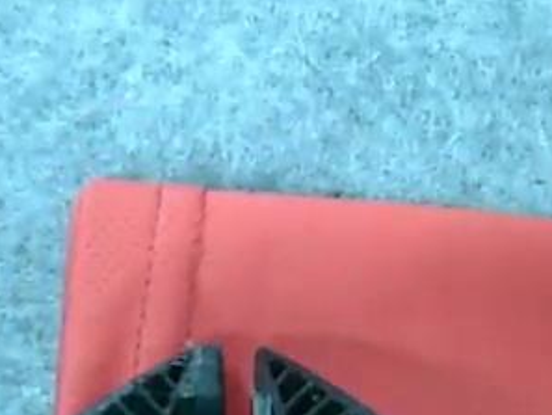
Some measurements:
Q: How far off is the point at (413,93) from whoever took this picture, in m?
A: Approx. 0.146 m
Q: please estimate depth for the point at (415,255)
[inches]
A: Approx. 5.5 in
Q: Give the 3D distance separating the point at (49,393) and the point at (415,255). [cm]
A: Approx. 6.4 cm
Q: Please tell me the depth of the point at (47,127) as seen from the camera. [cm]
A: Approx. 14.1 cm
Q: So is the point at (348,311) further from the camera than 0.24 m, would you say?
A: Nope
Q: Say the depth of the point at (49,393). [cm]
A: Approx. 13.4 cm
